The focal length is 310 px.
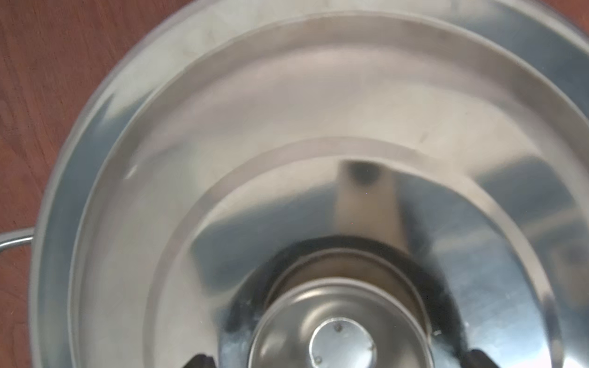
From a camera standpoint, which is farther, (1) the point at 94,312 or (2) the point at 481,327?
(1) the point at 94,312

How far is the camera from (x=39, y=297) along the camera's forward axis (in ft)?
0.467

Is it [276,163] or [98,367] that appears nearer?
[276,163]

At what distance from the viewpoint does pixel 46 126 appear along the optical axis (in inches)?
13.80

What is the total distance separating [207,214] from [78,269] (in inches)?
2.32

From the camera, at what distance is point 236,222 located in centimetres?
12.3

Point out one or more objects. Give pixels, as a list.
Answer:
- lid knob (342, 349)

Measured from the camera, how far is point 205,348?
129mm

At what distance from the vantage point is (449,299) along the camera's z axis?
107mm

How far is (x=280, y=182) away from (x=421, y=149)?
52 mm

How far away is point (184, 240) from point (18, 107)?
1.093 feet

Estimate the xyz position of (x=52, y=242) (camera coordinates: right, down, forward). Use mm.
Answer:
(-93, 21, 140)

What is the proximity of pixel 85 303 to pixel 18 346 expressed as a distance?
0.315 meters

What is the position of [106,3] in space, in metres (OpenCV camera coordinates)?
(-0.174, -0.161, 0.329)

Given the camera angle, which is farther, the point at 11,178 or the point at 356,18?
the point at 11,178

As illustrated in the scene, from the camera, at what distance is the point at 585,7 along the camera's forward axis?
229 millimetres

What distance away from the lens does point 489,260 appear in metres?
0.105

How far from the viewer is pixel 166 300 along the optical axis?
0.135m
